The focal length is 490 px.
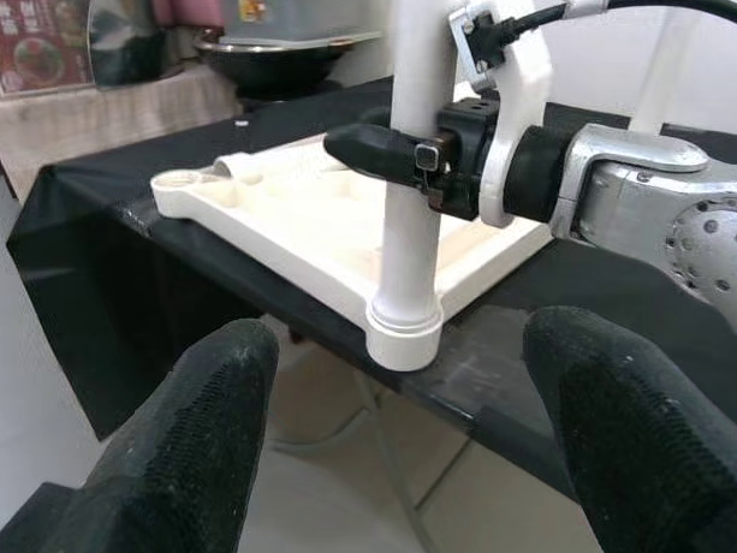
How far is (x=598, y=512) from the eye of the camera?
0.08 m

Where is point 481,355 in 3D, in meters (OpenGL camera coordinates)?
(0.083, -0.058, -0.361)

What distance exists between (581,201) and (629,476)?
19.2 cm

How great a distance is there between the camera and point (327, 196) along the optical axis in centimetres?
54.3

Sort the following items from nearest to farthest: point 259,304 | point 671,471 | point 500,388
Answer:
point 671,471
point 500,388
point 259,304

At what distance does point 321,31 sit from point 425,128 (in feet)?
2.80

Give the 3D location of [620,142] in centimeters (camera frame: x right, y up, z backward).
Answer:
(11.6, 6.1, -22.3)

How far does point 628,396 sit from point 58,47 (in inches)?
46.17

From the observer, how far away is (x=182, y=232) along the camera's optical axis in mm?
513

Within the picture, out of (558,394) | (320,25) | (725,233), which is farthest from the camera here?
(320,25)

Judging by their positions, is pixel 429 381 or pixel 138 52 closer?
pixel 429 381

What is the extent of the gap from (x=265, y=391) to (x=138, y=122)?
1142 millimetres

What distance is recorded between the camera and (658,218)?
21.5cm

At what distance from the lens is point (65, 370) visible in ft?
2.61

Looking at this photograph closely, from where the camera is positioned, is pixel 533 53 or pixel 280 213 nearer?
pixel 533 53

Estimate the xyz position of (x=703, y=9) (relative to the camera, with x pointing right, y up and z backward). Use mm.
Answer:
(130, 104, -189)

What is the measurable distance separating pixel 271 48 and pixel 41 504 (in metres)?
1.01

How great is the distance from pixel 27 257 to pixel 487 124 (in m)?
0.71

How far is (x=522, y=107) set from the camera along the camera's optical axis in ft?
0.76

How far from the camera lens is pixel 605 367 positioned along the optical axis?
0.07m

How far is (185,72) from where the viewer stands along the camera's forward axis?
112.6cm

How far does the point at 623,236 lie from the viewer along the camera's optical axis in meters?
0.23

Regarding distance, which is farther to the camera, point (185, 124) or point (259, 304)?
point (185, 124)
